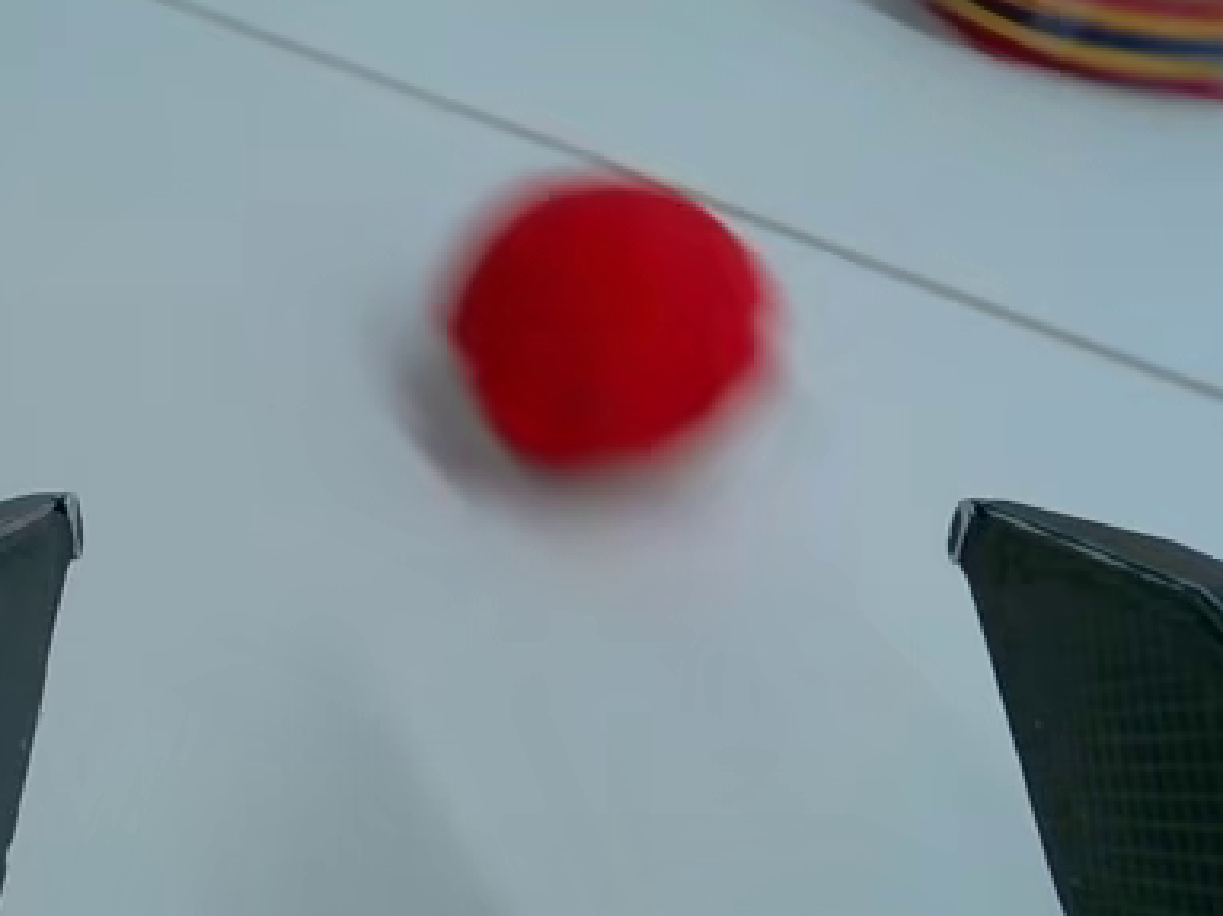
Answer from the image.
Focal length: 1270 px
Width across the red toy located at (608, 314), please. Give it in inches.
2.0 in.

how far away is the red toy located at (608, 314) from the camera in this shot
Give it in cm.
20.1 cm.

